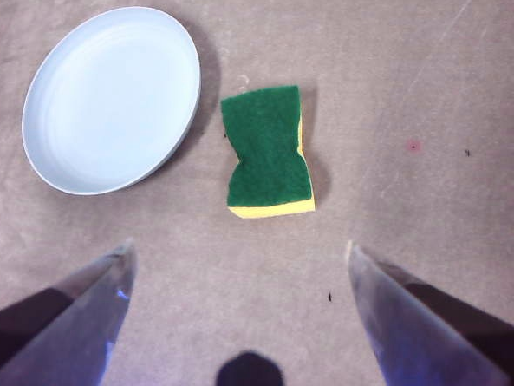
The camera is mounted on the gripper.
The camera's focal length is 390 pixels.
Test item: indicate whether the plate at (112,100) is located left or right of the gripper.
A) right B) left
B

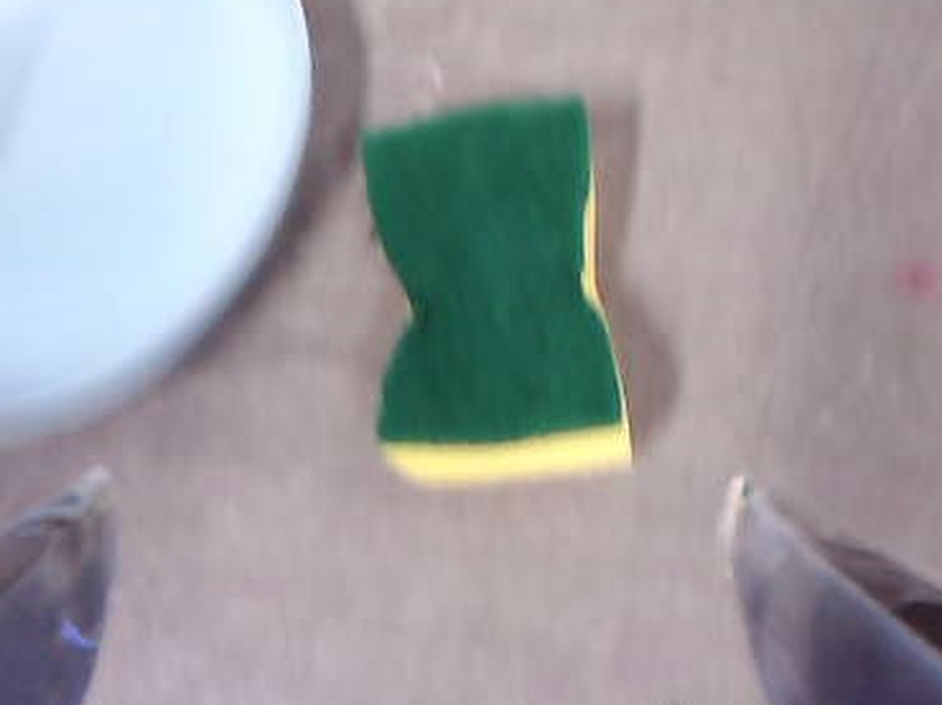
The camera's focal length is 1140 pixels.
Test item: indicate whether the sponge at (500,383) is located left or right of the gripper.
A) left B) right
B

